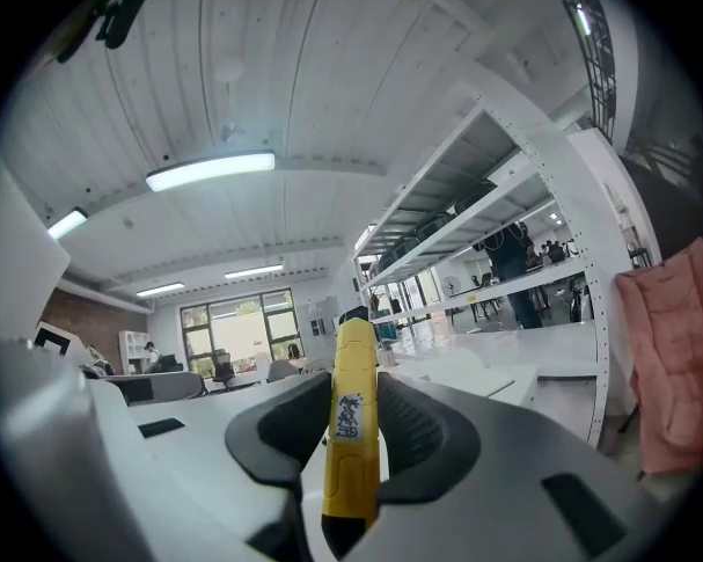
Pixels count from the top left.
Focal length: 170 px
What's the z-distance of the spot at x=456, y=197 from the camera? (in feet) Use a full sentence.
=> The distance between the camera and the spot at x=456, y=197 comes out to 4.7 feet.
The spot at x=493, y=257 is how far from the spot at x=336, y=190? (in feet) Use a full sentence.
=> The distance of the spot at x=336, y=190 from the spot at x=493, y=257 is about 7.5 feet.
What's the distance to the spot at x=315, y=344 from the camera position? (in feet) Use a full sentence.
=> The camera is separated from the spot at x=315, y=344 by 16.1 feet.
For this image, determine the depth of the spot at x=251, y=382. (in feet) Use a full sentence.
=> From the look of it, the spot at x=251, y=382 is 13.7 feet from the camera.
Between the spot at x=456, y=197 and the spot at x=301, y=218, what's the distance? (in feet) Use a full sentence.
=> The estimated distance from the spot at x=301, y=218 to the spot at x=456, y=197 is 8.1 feet.
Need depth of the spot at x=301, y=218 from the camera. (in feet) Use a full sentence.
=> In this image, the depth of the spot at x=301, y=218 is roughly 9.9 feet.
